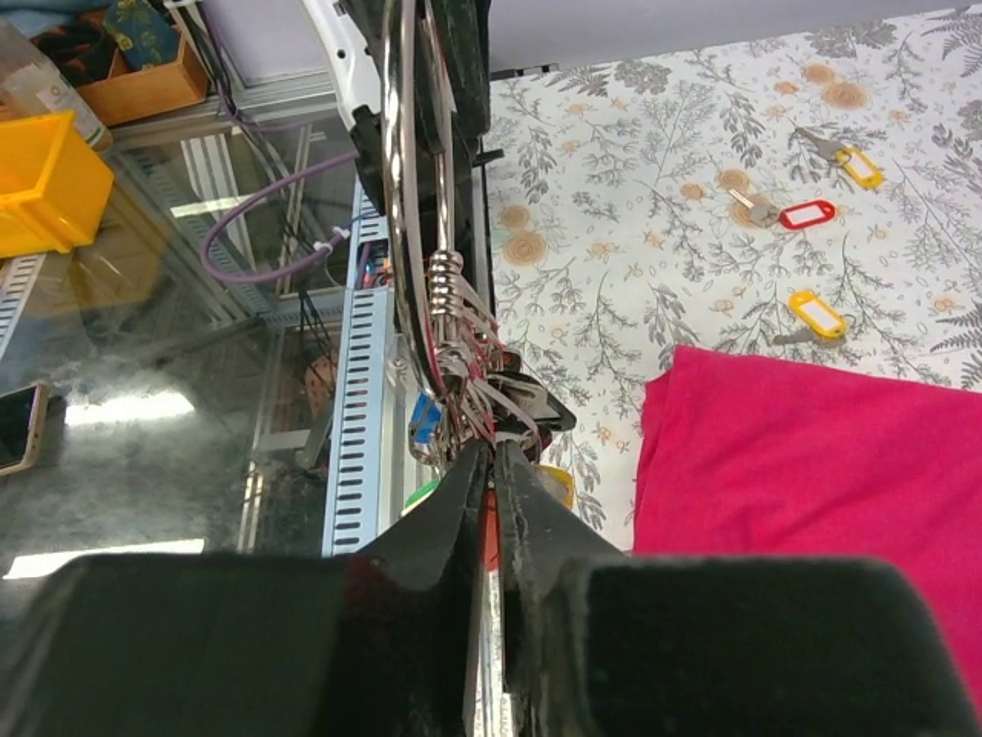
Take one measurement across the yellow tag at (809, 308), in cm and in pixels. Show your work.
Real span ≈ 4.8 cm
Endpoints: (793, 294), (841, 335)
Span in the image = √((841 − 793)² + (335 − 294)²) = 63 px
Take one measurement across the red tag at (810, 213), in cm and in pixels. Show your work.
Real span ≈ 4.9 cm
Endpoints: (780, 222), (833, 207)
Span in the image = √((833 − 780)² + (222 − 207)²) = 55 px
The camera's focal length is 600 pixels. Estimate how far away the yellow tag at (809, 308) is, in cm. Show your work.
Depth = focal length × real span / span in the image = 600 × 4.8 / 63 = 45.7 cm
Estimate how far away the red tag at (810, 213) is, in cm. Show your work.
Depth = focal length × real span / span in the image = 600 × 4.9 / 55 = 53.5 cm
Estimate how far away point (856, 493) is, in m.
0.377
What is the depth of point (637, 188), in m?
0.555
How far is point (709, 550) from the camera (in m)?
0.368
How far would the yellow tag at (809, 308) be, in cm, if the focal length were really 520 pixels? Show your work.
Depth = focal length × real span / span in the image = 520 × 4.8 / 63 = 39.6 cm
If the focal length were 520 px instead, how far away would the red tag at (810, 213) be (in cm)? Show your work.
Depth = focal length × real span / span in the image = 520 × 4.9 / 55 = 46.3 cm
